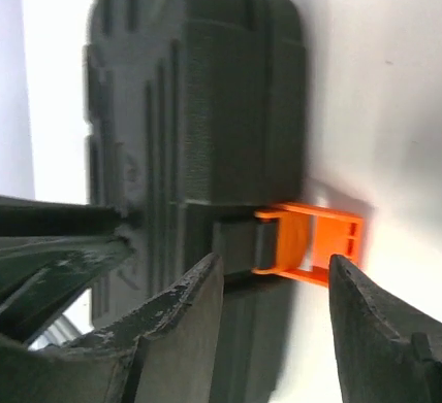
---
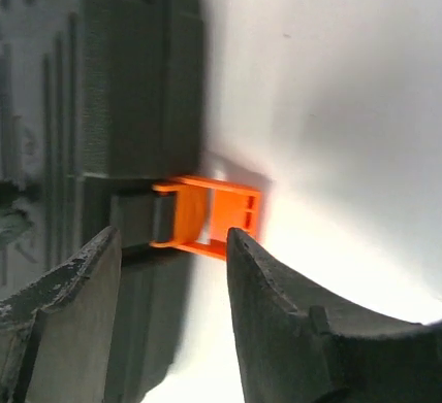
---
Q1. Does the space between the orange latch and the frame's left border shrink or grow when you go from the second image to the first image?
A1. Grow.

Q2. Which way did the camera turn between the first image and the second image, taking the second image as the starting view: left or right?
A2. Left.

